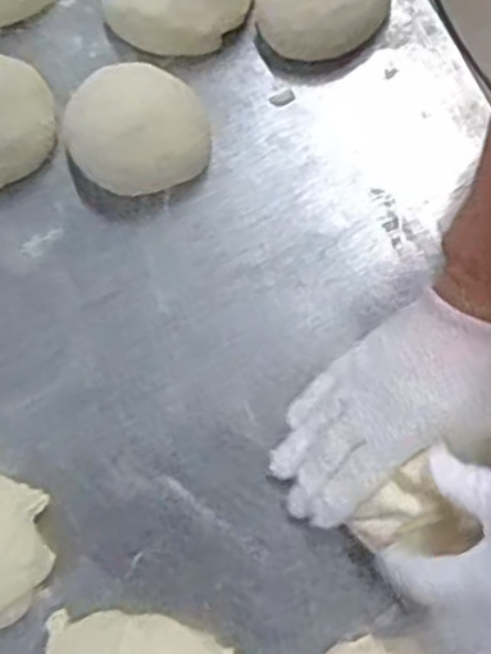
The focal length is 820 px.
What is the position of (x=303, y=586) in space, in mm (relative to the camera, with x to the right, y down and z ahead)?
(37, 160, 509)

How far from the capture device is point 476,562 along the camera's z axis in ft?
1.39

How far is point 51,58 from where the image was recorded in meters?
0.61

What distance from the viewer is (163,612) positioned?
1.685 feet

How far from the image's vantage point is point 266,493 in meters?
0.52

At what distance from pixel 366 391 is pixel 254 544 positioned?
12.1 centimetres

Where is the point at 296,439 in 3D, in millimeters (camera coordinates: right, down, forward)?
(33, 71, 518)

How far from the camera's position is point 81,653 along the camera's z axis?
49.3cm

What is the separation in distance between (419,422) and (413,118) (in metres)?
0.23

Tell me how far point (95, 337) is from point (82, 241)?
0.07m

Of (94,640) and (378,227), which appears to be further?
(378,227)

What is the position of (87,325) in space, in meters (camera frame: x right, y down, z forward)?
(-0.103, -0.002, 0.558)

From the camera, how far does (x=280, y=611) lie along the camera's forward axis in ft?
1.66

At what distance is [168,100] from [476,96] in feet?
0.71

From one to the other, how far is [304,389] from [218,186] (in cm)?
15.4

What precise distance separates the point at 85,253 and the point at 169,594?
22.9 centimetres

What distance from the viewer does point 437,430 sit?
0.46 meters

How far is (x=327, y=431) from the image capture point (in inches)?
19.54

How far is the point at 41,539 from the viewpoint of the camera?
1.721ft
